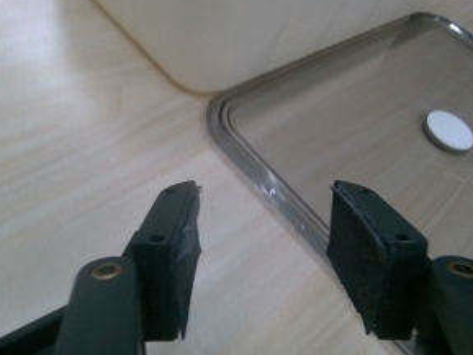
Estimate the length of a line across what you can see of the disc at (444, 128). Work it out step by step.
True size ≈ 3.6 cm
Endpoints: (428, 112), (467, 151)
Apparent size = sqrt((467 - 428)^2 + (151 - 112)^2) = 55 px
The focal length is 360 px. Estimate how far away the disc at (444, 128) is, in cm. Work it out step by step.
Depth = focal length * true size / apparent size = 360 * 3.6 / 55 = 23.6 cm
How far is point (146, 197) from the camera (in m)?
0.168
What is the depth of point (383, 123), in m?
0.240
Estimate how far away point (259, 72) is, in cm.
22.7
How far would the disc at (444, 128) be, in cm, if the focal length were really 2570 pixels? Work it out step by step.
Depth = focal length * true size / apparent size = 2570 * 3.6 / 55 = 168.2 cm
